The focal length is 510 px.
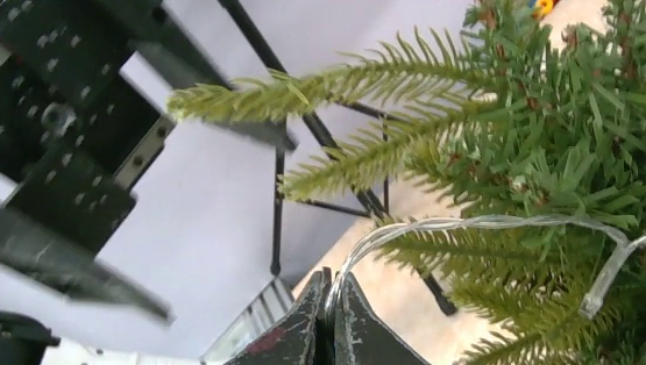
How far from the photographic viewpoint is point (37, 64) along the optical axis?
222 mm

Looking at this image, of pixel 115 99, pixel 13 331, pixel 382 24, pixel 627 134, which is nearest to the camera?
pixel 627 134

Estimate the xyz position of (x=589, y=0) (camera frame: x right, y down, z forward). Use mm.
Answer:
(397, -271, 742)

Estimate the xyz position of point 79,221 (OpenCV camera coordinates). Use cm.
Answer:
(-11.6, 1.9, 24.6)

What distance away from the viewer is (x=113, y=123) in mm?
257

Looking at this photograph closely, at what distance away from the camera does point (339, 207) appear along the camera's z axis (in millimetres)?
764

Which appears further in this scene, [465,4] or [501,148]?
[465,4]

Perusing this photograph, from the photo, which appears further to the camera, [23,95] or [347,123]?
[347,123]

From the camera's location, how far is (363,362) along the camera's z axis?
8.0 centimetres

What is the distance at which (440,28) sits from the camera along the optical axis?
31.40 inches

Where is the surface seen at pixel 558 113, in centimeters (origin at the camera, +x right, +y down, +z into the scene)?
(6.6, -1.9, 13.9)

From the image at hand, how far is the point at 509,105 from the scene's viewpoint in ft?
0.47

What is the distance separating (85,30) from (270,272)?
2.109 ft

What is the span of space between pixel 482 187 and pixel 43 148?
0.20m

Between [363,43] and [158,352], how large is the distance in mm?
598

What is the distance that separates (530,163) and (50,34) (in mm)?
202

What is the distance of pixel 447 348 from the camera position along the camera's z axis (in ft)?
1.84

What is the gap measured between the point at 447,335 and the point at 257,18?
47.2cm

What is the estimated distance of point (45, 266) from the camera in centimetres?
19.8

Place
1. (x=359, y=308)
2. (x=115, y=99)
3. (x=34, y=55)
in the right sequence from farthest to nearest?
(x=115, y=99) → (x=34, y=55) → (x=359, y=308)

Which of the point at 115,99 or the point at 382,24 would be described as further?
the point at 382,24

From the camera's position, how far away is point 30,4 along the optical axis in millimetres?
216

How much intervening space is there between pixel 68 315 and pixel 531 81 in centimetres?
78.3
